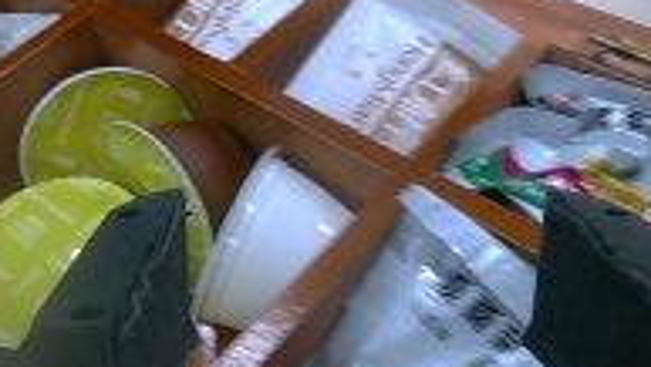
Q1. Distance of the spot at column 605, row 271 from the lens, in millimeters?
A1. 85 mm.

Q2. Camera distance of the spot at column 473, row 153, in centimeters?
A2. 18.4 cm.

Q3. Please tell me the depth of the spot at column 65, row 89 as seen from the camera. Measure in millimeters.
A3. 211 mm.

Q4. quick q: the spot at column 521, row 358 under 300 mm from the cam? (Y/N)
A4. Y.

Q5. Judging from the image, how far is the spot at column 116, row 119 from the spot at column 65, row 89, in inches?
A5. 0.7 in.

